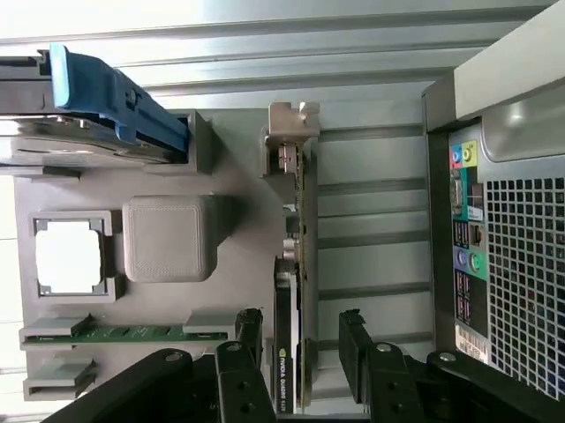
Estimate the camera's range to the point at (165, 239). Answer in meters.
The camera is 0.11 meters from the point at (165, 239).
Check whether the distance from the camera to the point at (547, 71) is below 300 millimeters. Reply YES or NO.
YES
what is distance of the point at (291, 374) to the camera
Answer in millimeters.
Approximately 184 millimeters.
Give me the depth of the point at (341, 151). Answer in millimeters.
Roughly 256 millimeters.
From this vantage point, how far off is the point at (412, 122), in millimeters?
About 255 millimeters.
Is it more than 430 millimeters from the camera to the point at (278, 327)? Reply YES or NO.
NO
